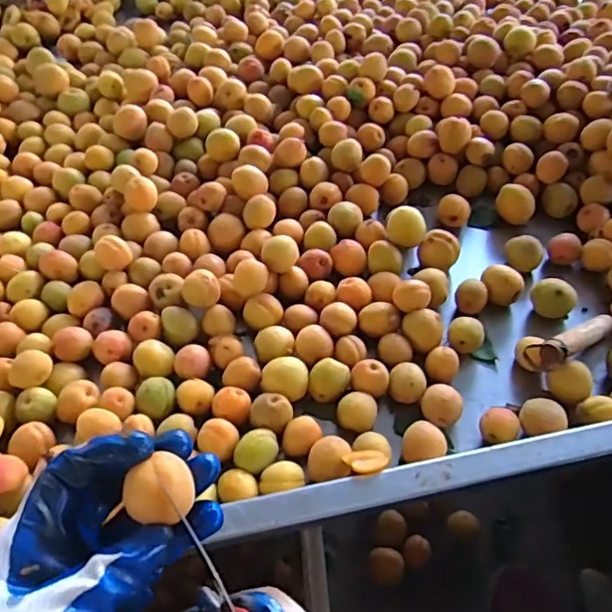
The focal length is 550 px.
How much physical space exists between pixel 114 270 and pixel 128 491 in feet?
1.25

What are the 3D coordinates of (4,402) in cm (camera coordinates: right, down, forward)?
(-27.5, 8.8, 50.7)

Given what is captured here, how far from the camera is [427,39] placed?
88.5 centimetres

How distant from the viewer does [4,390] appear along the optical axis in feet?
1.70

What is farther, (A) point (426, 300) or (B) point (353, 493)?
(A) point (426, 300)

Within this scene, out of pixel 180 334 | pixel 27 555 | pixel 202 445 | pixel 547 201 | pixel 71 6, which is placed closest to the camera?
pixel 27 555

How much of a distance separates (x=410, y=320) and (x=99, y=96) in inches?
22.49

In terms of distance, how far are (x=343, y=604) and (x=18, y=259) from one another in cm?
63.6

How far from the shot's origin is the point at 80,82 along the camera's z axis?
84.6cm

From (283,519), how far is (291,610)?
5.76 inches

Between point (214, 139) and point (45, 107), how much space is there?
29.1 cm

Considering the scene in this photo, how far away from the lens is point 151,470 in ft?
0.88

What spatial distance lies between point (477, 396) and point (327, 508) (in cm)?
21.1

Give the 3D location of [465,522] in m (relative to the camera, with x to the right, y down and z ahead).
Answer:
(0.238, 0.323, 0.827)

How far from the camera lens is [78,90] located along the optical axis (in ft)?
2.63

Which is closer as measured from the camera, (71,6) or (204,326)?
(204,326)

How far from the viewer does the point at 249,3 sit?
0.98 meters

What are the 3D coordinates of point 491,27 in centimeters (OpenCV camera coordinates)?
(28.6, -42.8, 85.3)

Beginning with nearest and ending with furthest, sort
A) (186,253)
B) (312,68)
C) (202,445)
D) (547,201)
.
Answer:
(202,445) < (186,253) < (547,201) < (312,68)

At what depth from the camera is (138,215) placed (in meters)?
0.65

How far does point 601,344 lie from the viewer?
1.938ft

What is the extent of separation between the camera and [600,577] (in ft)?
2.50

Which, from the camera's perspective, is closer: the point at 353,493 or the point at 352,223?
the point at 353,493
